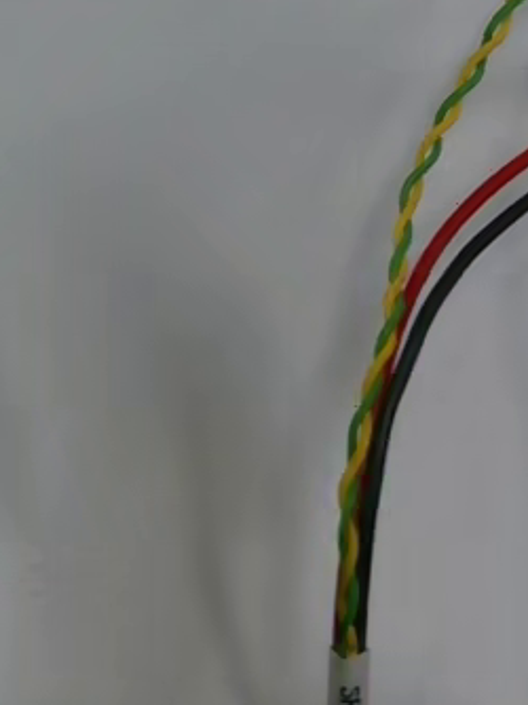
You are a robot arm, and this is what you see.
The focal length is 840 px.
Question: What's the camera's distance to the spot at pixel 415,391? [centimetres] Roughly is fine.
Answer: Approximately 12 cm.

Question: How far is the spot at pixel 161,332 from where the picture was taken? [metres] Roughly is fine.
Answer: It's about 0.12 m away.

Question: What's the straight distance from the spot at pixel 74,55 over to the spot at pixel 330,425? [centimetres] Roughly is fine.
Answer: That's roughly 6 cm.

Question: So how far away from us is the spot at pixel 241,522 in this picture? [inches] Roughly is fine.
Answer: Somewhere near 5 in.

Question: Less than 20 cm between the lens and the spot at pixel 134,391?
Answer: Yes

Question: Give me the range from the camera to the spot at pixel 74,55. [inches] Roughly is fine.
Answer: The camera is 4 in from the spot at pixel 74,55.

